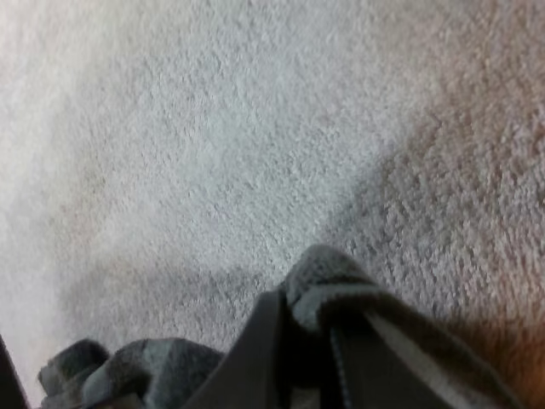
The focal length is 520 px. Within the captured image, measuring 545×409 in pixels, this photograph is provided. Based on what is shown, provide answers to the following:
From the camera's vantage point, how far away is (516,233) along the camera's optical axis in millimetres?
181

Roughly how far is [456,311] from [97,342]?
32.3cm

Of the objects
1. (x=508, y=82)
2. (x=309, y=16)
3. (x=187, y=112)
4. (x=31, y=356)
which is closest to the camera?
(x=508, y=82)

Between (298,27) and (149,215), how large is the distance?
16.5 centimetres

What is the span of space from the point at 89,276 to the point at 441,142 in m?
0.313

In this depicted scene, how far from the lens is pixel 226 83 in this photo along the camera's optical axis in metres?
0.257

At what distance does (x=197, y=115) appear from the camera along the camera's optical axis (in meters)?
0.277

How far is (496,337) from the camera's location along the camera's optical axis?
196mm

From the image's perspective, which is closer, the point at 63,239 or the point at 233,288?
the point at 233,288

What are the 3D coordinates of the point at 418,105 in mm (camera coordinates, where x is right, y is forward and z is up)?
(52, 193, 40)

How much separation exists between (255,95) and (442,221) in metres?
0.106

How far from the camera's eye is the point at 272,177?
25.2cm

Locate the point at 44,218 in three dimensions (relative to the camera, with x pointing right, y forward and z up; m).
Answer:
(-0.197, 0.440, -0.005)

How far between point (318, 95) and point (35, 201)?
317 millimetres

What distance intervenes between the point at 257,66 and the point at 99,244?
0.213 metres

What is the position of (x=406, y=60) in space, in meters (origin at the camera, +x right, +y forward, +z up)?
(0.047, 0.192, 0.056)

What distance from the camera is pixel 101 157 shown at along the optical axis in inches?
13.93

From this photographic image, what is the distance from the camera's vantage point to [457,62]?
180mm

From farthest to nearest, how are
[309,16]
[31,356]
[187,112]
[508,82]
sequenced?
[31,356], [187,112], [309,16], [508,82]

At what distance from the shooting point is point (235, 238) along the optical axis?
0.282 metres

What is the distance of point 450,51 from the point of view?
7.11 inches

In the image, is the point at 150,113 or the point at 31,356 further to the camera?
the point at 31,356

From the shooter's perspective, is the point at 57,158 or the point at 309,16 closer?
the point at 309,16
